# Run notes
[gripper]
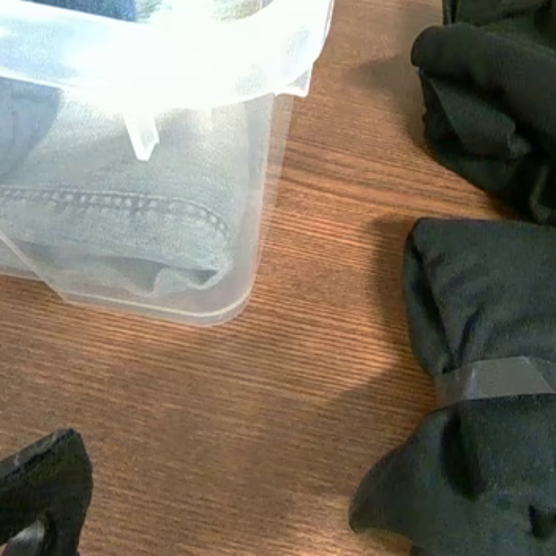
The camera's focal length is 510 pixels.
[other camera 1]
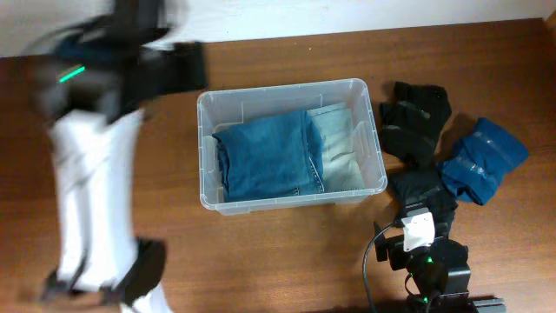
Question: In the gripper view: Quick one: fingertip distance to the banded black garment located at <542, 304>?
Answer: Approximately 0.124 m

